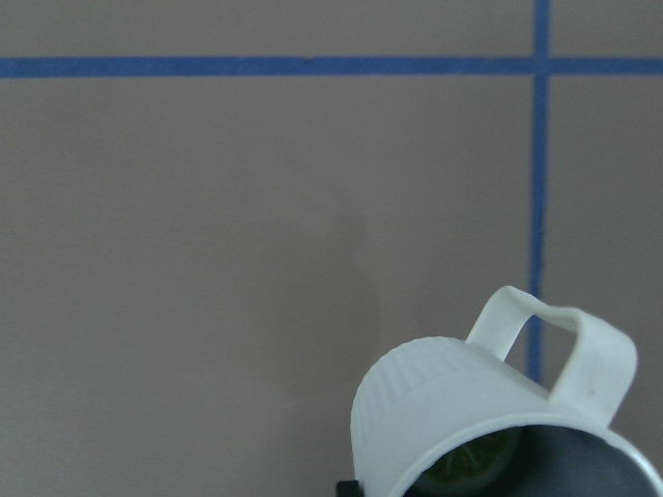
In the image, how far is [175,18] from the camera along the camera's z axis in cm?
23.7

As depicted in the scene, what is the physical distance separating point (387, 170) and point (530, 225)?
0.289 ft

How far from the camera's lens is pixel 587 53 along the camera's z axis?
0.876 ft

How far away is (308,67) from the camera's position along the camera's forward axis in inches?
9.75

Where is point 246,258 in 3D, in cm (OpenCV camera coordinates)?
(-4.5, 0.4, 25.2)

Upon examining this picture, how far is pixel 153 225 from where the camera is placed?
0.803ft

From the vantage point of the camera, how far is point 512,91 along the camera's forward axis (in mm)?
263

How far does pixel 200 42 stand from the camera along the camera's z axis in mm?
239

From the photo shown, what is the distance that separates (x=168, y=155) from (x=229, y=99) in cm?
4.2

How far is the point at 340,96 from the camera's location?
0.823 feet

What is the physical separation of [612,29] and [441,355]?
0.22 m

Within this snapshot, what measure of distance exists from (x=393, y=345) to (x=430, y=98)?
135 mm

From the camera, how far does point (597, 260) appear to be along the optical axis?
0.917ft

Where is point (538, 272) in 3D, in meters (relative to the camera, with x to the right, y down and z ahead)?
(0.118, 0.012, 0.275)

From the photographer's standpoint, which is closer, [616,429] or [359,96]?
[359,96]

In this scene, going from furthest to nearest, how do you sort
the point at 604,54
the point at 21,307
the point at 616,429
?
the point at 616,429 → the point at 604,54 → the point at 21,307

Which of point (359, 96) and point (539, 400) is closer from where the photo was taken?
point (539, 400)

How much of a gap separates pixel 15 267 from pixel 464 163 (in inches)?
9.35

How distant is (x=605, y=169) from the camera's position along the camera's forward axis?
275mm

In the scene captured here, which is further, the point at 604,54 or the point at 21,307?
the point at 604,54

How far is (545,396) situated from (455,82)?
6.87 inches

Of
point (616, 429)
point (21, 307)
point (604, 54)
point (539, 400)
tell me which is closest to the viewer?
point (539, 400)

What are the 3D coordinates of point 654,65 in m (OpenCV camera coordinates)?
(0.183, -0.106, 0.273)
